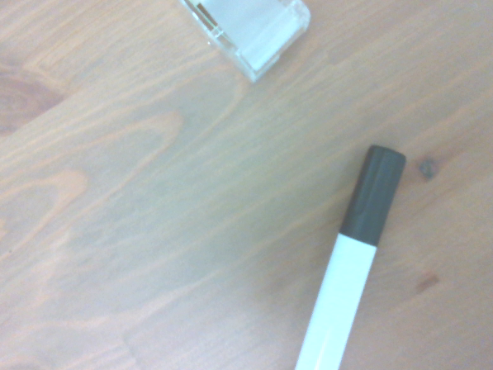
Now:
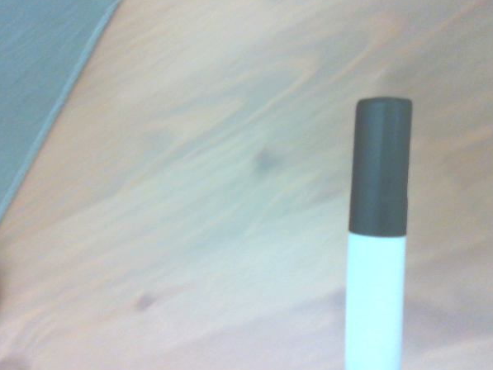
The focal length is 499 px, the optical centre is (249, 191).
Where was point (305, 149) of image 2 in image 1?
[15, 302]
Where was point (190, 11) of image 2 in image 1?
out of view
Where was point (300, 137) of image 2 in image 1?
[8, 290]
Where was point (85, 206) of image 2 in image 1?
out of view
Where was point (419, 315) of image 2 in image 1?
out of view
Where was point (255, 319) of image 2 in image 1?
out of view
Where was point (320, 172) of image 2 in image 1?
[33, 324]
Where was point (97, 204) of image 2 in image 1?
out of view
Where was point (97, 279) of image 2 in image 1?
out of view
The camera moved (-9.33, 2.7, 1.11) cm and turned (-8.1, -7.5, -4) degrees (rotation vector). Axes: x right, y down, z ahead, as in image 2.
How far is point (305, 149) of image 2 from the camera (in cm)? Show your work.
Same point in image 1: (15, 302)
Lens distortion: small
With the camera's turn undone = (15, 302) rotated by (8.1, 7.5, 4) degrees = (90, 213)
Parallax in x = 90 - 305 = -215 px
Pixels from centre = 90 - 249 = -159 px
Depth = (focal length × move right - pixels from centre × move ahead) / parallax = (499 × (-9.33) - (-159) × 1.11) / (-215) = (-4655.67 - (-176.49)) / (-215) = -4479.18 / (-215) = 20.8 cm
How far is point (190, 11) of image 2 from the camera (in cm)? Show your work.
Same point in image 1: out of view, so can't triangulate
Depth by eye ≈ 21.2 cm
